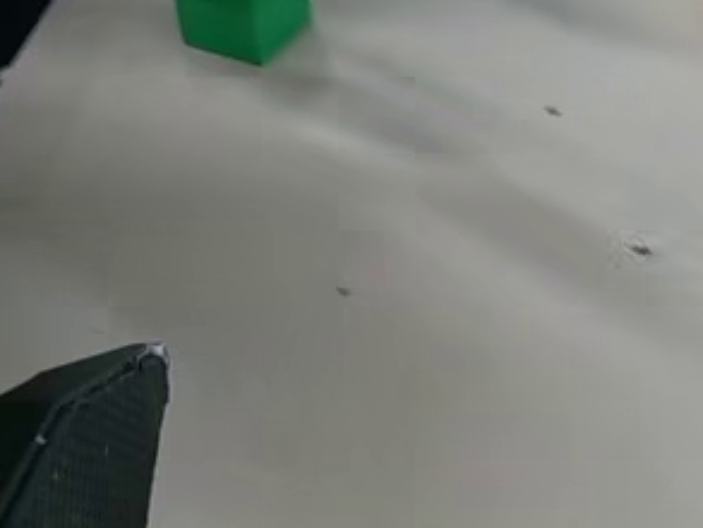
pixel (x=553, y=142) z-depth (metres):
0.257
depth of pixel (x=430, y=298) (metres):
0.217
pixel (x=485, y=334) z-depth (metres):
0.208
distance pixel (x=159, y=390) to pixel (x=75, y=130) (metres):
0.189
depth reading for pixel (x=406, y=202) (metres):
0.241
